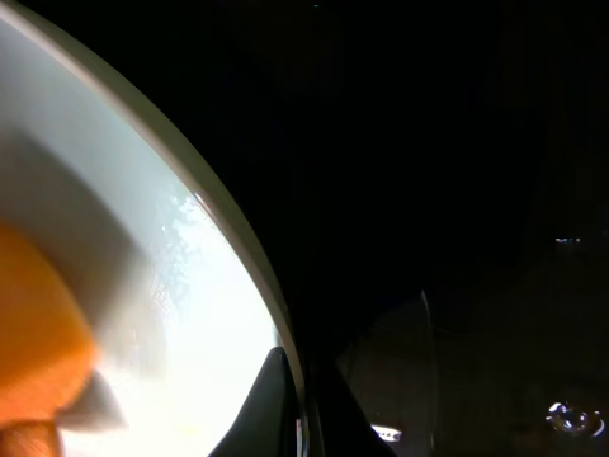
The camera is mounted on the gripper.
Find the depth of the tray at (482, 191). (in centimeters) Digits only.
7.9
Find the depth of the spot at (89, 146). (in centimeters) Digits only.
8.9
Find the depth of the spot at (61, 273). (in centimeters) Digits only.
10.7
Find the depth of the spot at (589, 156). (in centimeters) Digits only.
7.3
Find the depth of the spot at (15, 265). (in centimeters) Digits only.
10.4
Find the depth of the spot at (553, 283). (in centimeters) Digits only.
8.6
